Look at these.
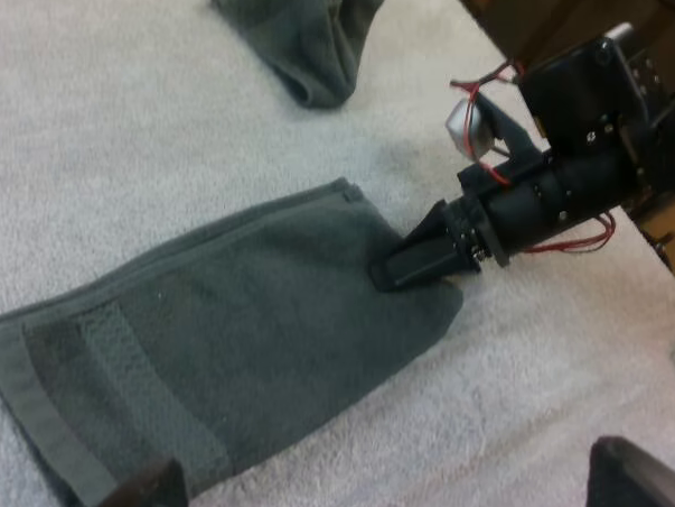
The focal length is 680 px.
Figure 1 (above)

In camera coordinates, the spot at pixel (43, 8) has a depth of four hundred forty-two millimetres.
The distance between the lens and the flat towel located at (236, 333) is three hundred seventy-two millimetres.
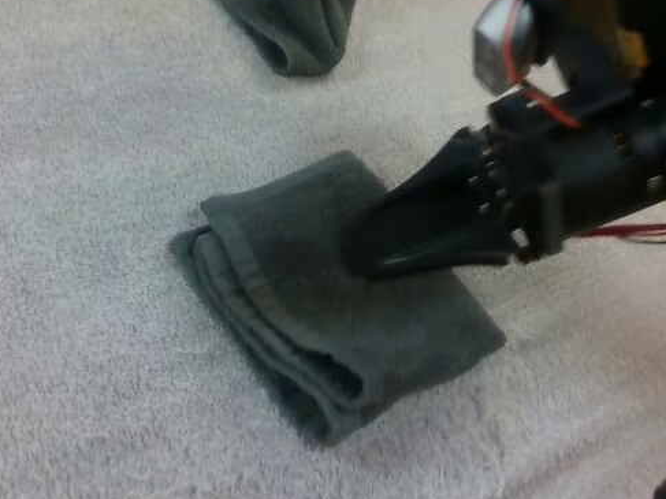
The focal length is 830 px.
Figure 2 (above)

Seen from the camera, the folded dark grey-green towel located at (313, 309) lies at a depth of four hundred one millimetres.
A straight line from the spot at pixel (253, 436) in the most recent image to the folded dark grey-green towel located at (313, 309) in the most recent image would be seventy millimetres long.
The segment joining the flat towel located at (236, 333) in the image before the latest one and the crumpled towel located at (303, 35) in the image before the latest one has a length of two hundred forty-eight millimetres.
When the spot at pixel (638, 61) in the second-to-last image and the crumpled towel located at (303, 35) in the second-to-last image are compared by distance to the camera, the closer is the spot at pixel (638, 61) in the second-to-last image.
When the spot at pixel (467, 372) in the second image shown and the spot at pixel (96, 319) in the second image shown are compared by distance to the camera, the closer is the spot at pixel (96, 319) in the second image shown.
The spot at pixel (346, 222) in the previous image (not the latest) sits four hundred forty-eight millimetres from the camera.
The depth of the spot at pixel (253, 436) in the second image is three hundred sixty-two millimetres.
